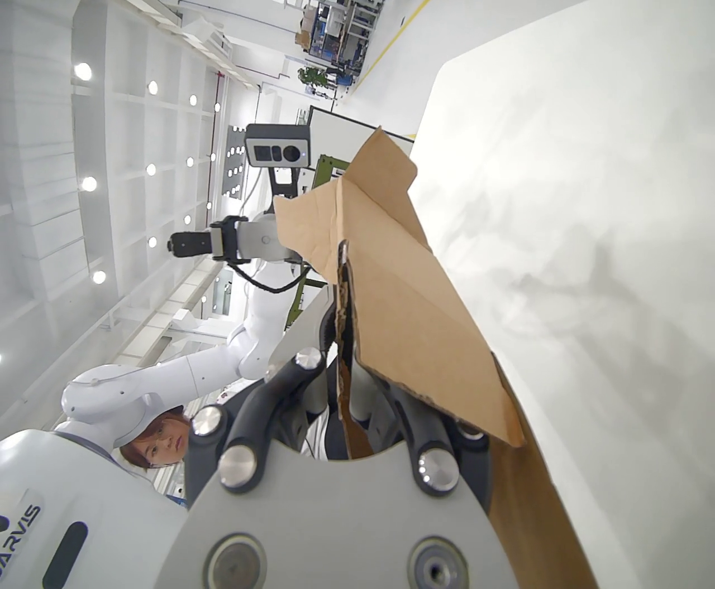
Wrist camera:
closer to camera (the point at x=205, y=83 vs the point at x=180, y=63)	the point at x=180, y=63
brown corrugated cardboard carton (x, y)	x=402, y=313
